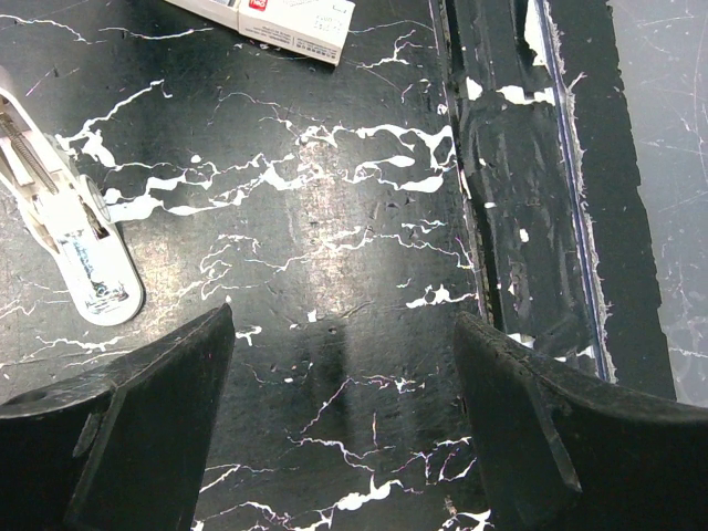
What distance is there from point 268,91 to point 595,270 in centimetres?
22.4

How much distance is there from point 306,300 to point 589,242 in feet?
0.598

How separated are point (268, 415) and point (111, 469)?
0.144m

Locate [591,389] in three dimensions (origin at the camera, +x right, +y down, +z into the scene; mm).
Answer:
(46, 23, 81)

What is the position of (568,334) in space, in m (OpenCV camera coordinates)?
(0.137, 0.041, 0.265)

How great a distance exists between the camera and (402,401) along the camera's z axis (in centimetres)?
23.3

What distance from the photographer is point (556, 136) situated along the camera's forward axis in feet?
0.904

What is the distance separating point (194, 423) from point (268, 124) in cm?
16.3

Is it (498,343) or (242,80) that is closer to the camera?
(498,343)

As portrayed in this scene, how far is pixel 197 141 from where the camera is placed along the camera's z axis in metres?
0.218

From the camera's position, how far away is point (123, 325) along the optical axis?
20.2cm

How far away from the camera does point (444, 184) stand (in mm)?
251

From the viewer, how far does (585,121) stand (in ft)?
0.915

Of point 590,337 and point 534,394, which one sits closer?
point 534,394

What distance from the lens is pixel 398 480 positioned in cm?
22.8

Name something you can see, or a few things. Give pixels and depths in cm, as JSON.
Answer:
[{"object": "stapler", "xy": [83, 249], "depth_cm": 18.8}]

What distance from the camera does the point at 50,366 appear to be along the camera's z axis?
19.3 centimetres

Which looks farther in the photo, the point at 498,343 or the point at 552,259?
the point at 552,259
